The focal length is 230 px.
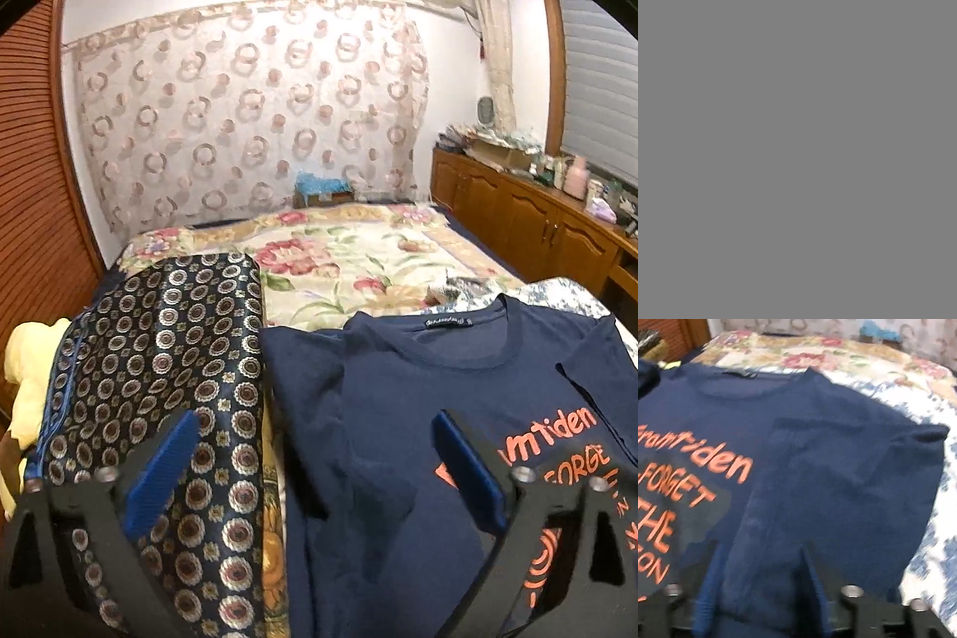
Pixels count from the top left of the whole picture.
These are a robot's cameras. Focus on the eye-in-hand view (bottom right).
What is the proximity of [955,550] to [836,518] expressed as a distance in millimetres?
103

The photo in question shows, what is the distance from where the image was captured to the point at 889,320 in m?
1.43

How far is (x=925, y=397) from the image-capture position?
27.8 cm

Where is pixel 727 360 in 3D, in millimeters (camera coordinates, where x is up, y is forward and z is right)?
(575, 995, -322)

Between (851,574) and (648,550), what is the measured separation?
14.7 centimetres

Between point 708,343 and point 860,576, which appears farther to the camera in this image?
point 708,343

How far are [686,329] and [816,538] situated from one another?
1403 mm

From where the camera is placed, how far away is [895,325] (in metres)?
1.43

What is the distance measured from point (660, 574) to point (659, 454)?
4.92 inches

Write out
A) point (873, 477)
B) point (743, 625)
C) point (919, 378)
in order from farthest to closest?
1. point (919, 378)
2. point (873, 477)
3. point (743, 625)

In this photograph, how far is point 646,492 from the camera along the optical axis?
0.18 m

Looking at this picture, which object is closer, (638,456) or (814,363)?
(638,456)

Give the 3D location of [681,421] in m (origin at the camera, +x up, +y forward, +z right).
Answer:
(0.069, 0.246, -0.135)

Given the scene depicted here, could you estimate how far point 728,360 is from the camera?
997 mm

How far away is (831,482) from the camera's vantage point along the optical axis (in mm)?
185

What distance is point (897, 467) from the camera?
0.631ft

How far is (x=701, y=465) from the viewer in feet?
0.65

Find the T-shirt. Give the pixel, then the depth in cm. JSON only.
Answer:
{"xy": [824, 470], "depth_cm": 19.4}
